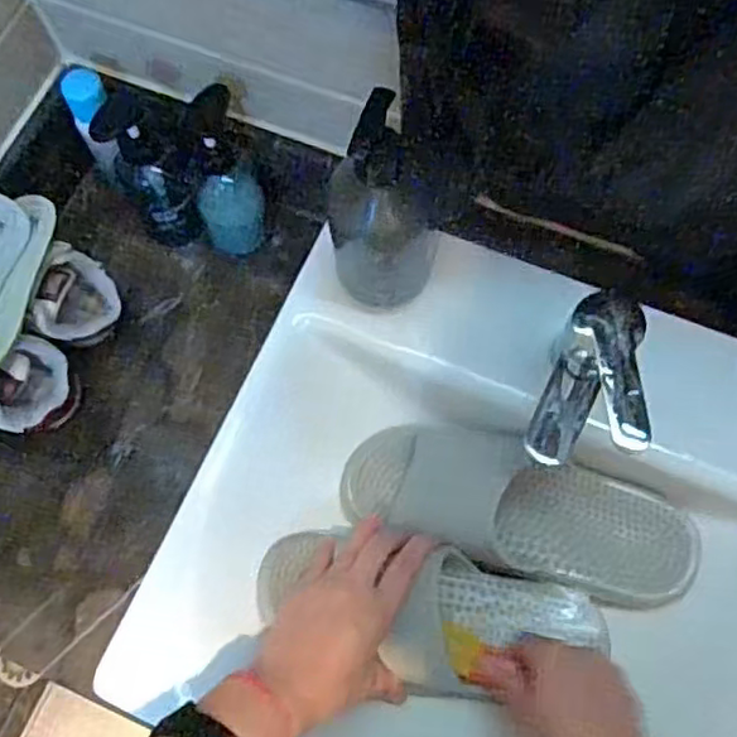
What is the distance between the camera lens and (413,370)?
61.0cm

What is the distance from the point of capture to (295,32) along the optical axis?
0.578 metres

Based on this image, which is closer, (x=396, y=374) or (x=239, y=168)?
(x=396, y=374)

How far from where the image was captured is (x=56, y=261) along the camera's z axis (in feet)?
2.138

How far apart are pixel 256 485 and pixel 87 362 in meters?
0.253

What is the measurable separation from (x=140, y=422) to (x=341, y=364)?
233mm

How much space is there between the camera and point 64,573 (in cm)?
67.1

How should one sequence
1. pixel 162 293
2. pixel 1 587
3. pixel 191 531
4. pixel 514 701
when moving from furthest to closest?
pixel 162 293, pixel 1 587, pixel 191 531, pixel 514 701

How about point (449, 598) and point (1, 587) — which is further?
point (1, 587)

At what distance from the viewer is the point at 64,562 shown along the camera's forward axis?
0.675 m

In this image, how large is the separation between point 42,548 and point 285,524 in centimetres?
24.5

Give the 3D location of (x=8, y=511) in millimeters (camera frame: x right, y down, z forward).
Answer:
(-320, 128, 685)

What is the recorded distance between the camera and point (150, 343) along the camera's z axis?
29.31 inches

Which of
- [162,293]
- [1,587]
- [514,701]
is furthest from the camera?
[162,293]

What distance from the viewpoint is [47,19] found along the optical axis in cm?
69.0

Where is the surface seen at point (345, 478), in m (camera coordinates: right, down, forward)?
(-0.018, 0.087, 0.609)

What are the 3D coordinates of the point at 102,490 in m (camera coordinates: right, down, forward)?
(-0.241, 0.111, 0.701)

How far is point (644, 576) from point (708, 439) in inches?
4.50

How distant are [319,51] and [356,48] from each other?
0.180 ft

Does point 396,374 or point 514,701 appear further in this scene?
point 396,374

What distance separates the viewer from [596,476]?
1.958 ft

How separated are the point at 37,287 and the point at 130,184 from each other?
0.449ft

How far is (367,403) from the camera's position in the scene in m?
0.615
